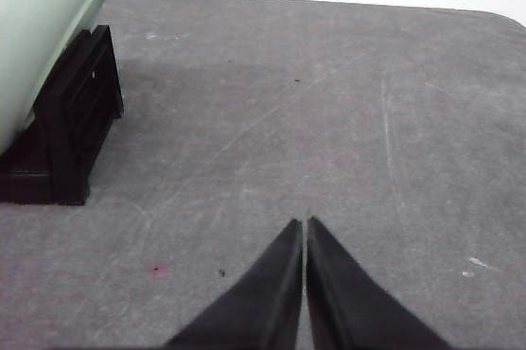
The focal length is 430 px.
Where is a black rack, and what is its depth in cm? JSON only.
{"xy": [45, 166], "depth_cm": 26.6}
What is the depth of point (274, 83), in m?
0.442
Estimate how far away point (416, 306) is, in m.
0.236
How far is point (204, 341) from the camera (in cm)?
5.7
